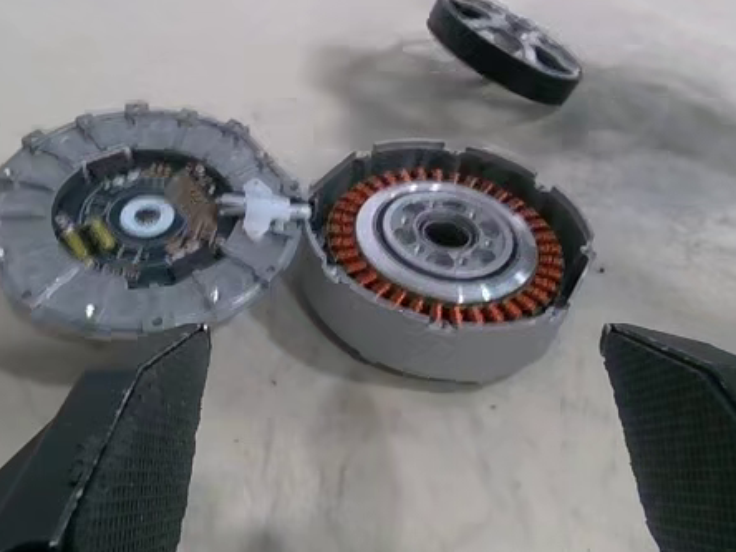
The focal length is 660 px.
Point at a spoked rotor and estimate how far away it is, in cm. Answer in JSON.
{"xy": [506, 42], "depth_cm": 28.9}
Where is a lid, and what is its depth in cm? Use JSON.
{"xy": [130, 222], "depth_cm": 18.3}
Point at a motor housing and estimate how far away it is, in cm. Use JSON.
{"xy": [448, 252], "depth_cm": 19.7}
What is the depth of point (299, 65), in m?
0.31
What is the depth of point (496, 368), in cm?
18.4
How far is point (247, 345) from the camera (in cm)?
19.3
